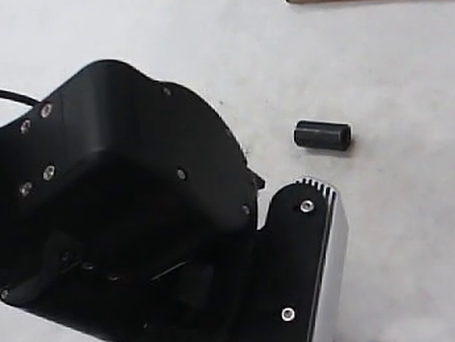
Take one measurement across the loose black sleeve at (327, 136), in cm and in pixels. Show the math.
Physical size: about 3.8 cm
Opposite edges: (294, 133), (352, 139)
Size in the image = sqrt((352 - 294)^2 + (139 - 133)^2) = 58 px
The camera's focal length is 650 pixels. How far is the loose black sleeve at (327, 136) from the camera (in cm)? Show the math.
Depth = focal length * physical size / size in the image = 650 * 3.8 / 58 = 42.6 cm
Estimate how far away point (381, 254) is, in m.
0.380
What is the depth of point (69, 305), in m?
0.238
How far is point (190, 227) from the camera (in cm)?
21.8
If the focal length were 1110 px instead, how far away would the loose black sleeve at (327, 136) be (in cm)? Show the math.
Depth = focal length * physical size / size in the image = 1110 * 3.8 / 58 = 72.7 cm
